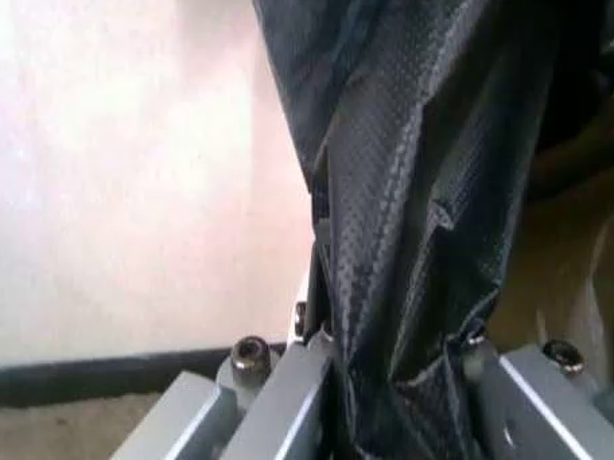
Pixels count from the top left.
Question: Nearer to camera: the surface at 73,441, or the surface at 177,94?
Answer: The surface at 177,94.

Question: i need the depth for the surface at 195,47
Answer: Roughly 32.3 cm.

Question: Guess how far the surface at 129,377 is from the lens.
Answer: Roughly 50.3 cm.

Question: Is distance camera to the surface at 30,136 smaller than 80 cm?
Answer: Yes.

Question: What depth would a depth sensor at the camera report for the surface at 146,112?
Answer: Roughly 34.3 cm.

